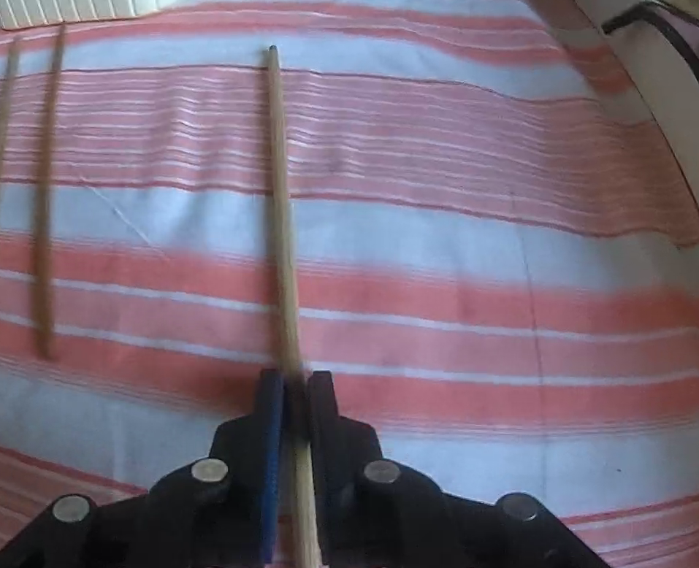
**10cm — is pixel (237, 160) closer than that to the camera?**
no

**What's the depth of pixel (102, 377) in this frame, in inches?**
4.8in

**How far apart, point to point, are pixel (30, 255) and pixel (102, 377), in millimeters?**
62mm

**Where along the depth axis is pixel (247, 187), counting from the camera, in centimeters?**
16.3cm

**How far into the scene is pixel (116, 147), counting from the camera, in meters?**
0.168m

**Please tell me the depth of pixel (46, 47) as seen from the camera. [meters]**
0.204m

